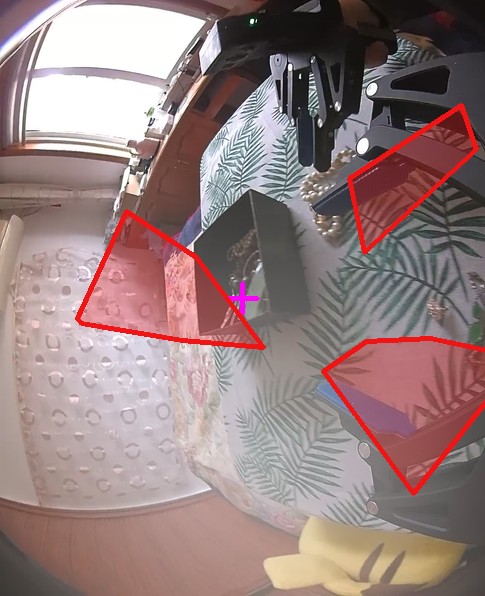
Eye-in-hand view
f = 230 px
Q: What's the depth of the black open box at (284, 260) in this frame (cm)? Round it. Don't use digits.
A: Twenty-one centimetres
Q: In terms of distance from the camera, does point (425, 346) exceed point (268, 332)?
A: Nope
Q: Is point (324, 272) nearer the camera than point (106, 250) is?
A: Yep
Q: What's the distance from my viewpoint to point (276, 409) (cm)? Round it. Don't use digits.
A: Twenty-four centimetres
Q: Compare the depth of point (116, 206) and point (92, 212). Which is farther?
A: Point (92, 212)
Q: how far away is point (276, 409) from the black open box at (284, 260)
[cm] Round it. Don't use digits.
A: Seventeen centimetres
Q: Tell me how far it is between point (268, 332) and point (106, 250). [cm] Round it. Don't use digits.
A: Two hundred twenty-four centimetres
